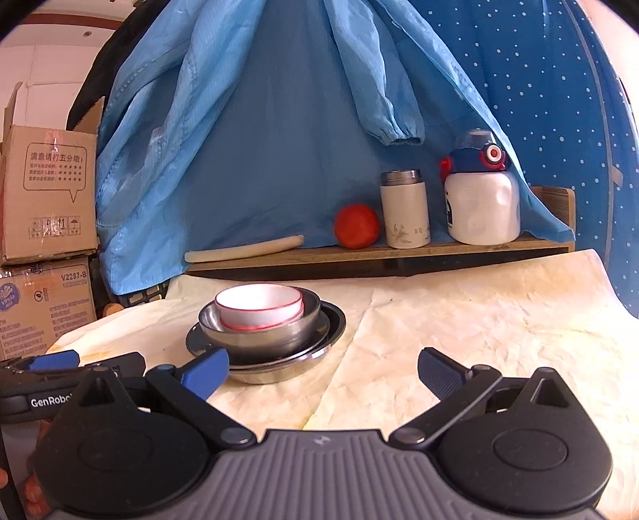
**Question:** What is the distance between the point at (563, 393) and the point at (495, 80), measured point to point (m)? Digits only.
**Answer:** 0.512

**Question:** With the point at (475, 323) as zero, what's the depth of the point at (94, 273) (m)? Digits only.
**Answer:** 0.114

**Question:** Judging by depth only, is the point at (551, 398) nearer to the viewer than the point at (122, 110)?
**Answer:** Yes

